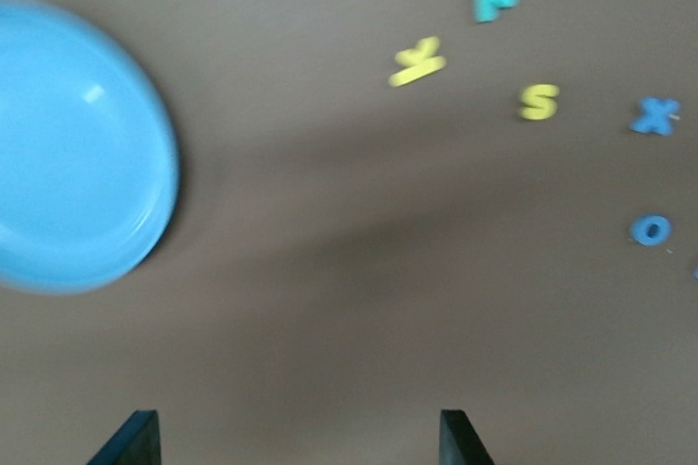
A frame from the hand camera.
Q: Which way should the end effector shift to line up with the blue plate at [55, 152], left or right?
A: left
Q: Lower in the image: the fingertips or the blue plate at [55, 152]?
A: the fingertips
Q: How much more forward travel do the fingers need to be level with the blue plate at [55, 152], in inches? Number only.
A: 7.4
